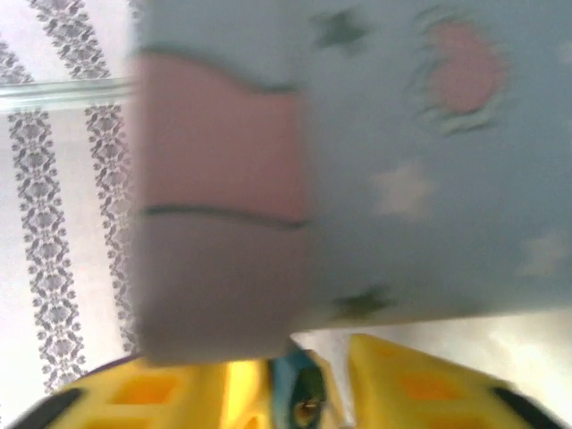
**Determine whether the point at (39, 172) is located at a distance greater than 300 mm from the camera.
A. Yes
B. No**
A. Yes

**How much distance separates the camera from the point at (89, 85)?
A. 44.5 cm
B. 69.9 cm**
B. 69.9 cm

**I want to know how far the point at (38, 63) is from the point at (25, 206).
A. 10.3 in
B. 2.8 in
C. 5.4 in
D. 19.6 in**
A. 10.3 in

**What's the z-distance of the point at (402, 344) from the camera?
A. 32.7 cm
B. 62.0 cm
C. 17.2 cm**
C. 17.2 cm

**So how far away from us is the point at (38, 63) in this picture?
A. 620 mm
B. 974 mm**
A. 620 mm

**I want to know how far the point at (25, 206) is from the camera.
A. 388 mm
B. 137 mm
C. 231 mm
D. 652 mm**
D. 652 mm

